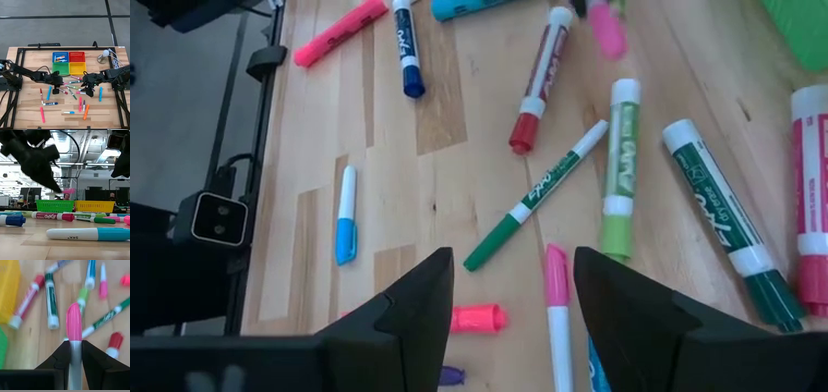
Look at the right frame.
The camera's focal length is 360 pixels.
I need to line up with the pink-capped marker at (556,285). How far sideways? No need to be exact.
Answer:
Roughly 3 centimeters right for the pink-capped marker at (556,285).
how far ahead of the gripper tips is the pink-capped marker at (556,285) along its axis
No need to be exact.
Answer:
Around 8 centimeters forward.
